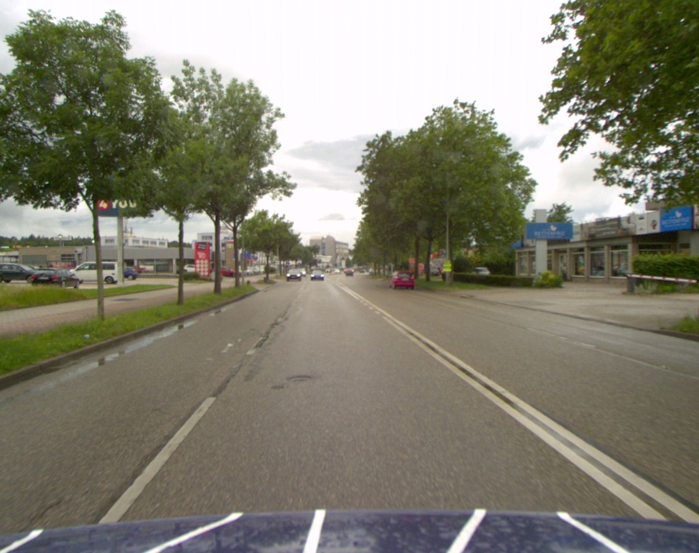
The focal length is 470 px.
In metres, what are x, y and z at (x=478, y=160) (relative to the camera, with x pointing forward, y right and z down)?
(35.47, 9.35, -8.54)

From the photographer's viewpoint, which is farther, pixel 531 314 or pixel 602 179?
pixel 531 314

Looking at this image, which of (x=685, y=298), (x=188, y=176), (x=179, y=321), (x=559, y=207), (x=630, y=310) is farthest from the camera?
(x=559, y=207)

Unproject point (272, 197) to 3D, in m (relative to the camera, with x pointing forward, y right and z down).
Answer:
(32.50, -5.44, -5.49)

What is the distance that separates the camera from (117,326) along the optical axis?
38.8ft

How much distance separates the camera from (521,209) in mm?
36854

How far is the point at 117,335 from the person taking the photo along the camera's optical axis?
11120 mm

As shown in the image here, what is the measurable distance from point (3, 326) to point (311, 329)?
8.74 metres

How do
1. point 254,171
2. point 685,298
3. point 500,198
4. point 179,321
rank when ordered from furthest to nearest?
point 500,198 → point 254,171 → point 685,298 → point 179,321

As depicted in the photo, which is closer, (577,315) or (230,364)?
(230,364)

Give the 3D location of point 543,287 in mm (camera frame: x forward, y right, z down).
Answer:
(34717, 13749, 740)

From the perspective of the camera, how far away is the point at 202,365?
849 cm

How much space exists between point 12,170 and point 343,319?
374 inches

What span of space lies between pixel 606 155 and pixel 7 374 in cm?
1673

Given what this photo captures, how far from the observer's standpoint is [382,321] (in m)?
14.4

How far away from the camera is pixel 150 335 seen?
1244 cm

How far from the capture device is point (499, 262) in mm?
67518

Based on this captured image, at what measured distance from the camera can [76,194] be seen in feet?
33.2

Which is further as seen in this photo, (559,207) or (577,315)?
(559,207)

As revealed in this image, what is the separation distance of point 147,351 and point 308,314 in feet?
24.9

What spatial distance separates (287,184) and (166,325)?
20.2 meters

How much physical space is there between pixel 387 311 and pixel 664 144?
964cm

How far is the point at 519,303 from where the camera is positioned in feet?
73.9
